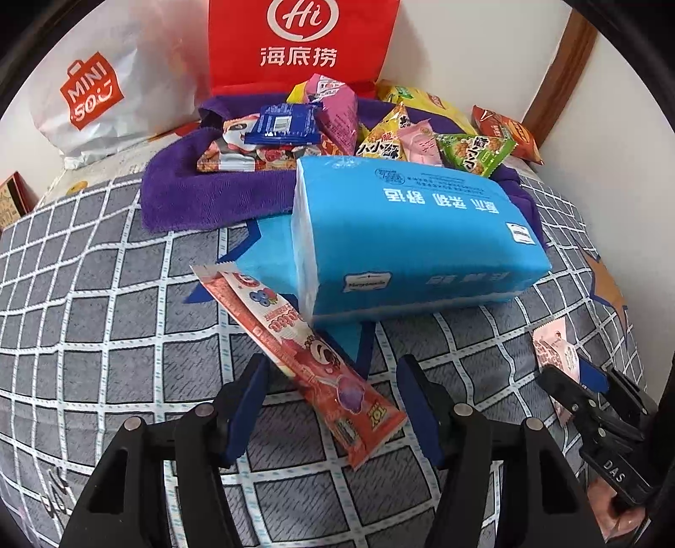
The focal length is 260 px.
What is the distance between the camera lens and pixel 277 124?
0.16 metres

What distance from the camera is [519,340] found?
155 mm

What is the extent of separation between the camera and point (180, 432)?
0.06 m

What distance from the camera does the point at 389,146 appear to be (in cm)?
20.3

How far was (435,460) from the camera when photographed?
5.9cm

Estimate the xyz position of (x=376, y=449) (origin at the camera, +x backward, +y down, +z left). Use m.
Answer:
(-0.107, 0.074, -0.021)

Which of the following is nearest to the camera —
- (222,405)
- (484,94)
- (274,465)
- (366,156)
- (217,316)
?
(222,405)

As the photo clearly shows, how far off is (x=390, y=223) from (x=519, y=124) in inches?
23.91

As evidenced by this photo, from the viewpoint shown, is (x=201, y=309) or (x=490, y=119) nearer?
(x=201, y=309)

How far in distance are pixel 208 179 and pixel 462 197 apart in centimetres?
15.4

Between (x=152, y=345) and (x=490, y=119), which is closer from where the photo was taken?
(x=152, y=345)

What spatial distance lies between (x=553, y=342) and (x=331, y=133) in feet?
0.81

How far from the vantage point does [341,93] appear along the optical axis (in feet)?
0.63

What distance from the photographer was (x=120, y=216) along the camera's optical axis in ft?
0.51

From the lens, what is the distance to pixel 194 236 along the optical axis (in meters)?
0.16

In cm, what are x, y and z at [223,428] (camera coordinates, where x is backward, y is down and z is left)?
(-6.4, 4.0, 3.2)

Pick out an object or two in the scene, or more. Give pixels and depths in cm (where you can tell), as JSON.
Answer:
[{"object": "red paper bag", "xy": [299, 42]}, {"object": "purple towel", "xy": [198, 194], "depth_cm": 14.2}, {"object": "long red snack stick", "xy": [295, 350], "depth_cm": 10.5}, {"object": "grey checked bedspread", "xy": [105, 320]}, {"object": "white Miniso bag", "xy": [97, 92]}, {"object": "blue tissue pack", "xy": [405, 236], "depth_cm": 10.7}]

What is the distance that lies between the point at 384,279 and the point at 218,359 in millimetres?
91
